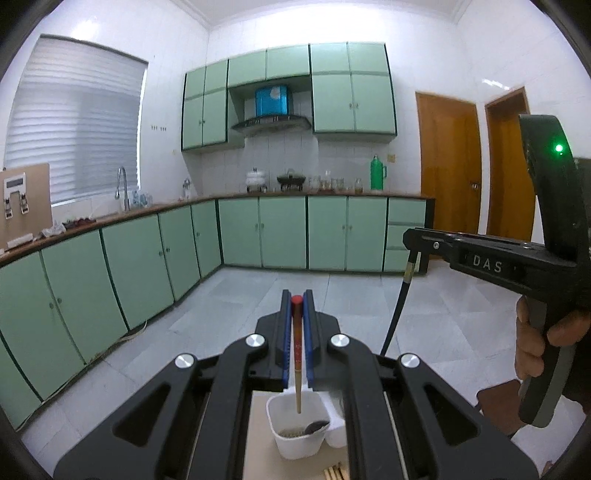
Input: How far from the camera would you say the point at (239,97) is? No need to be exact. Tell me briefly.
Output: Somewhere near 229 centimeters.
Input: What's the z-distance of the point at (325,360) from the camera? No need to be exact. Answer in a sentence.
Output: It's about 7 centimeters away.
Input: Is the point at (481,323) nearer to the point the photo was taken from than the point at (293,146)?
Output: yes
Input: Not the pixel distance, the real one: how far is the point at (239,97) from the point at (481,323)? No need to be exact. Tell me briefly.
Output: About 330 centimeters, straight-line.
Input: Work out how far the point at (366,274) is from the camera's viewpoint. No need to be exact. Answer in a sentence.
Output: I'd say 217 centimeters.
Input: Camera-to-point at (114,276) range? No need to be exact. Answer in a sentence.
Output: It's 106 centimeters away.
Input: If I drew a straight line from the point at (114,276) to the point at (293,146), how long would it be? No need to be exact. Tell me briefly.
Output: approx 222 centimeters
